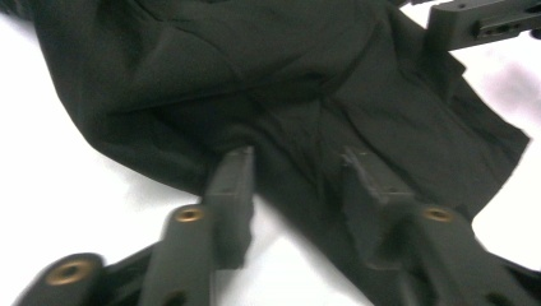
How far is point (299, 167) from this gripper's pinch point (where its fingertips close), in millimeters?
11

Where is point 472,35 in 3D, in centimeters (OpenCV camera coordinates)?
(10.4, -6.1, 14.1)

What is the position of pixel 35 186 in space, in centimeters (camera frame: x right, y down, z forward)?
(-8.3, 1.2, 9.7)

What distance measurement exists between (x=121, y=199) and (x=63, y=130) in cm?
3.0

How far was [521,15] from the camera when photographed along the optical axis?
0.424ft

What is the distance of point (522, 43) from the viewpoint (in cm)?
24.4

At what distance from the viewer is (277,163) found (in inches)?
4.00

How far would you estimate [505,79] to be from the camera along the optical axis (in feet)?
0.714

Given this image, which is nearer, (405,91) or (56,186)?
(56,186)

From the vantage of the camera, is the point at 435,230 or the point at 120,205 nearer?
the point at 435,230

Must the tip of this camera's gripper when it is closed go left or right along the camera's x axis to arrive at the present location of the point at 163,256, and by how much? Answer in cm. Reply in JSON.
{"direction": "left", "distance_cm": 3.1}

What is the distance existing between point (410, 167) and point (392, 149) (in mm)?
14

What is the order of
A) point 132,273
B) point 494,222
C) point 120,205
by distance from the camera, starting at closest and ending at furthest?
point 132,273 → point 120,205 → point 494,222

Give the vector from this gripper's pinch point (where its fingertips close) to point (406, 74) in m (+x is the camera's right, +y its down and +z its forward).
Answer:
(0.071, -0.054, 0.051)

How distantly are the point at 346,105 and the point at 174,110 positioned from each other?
82 mm

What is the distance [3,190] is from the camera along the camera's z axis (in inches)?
3.67

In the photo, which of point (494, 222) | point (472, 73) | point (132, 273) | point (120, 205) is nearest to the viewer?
point (132, 273)

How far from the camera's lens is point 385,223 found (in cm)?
6.8

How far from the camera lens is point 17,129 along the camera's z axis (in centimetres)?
10.2

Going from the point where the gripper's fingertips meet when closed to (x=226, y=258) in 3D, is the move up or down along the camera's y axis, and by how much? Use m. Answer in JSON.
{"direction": "down", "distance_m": 0.018}

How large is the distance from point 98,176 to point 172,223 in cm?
4.7

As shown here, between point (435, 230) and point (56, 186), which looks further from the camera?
point (56, 186)

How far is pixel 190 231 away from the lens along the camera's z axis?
6.2 centimetres

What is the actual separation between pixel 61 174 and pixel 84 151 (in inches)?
0.77

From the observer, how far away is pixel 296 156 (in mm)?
104

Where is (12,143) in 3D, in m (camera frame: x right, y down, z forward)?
(-0.094, -0.004, 0.100)

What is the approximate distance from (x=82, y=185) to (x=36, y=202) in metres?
0.014
